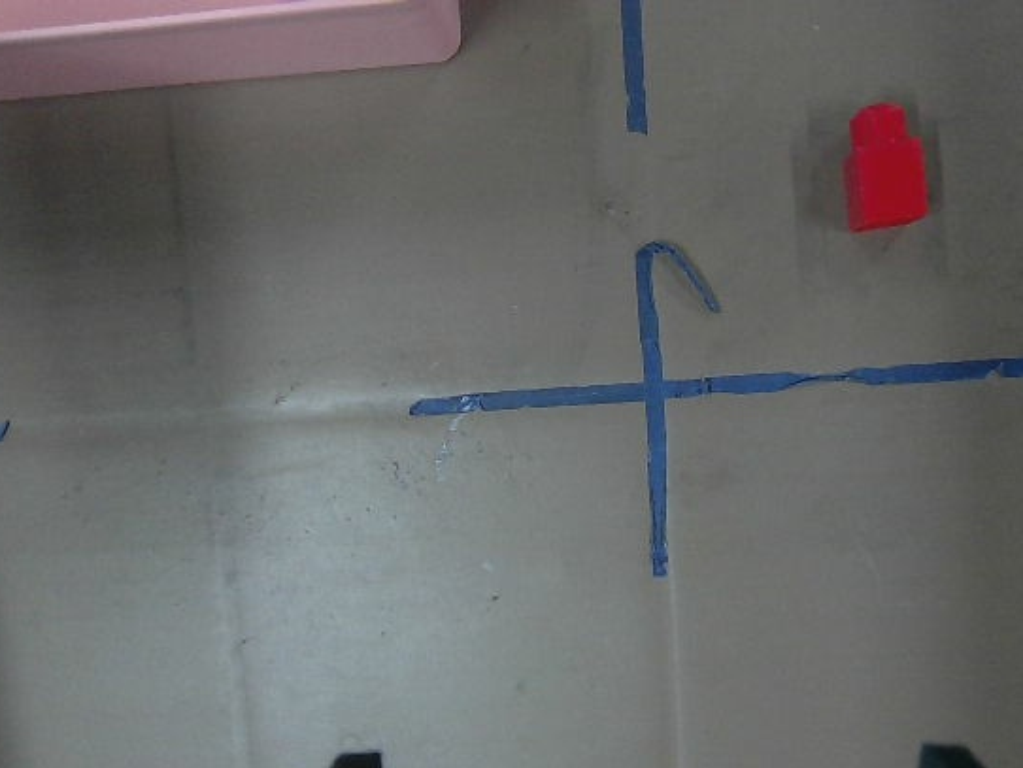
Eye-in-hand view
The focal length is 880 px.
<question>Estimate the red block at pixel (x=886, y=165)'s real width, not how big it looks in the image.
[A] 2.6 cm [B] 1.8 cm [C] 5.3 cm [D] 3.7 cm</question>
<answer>D</answer>
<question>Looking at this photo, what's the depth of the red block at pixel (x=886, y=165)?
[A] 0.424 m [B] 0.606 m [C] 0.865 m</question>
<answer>A</answer>
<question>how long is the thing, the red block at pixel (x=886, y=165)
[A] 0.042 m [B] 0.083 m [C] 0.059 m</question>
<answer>C</answer>
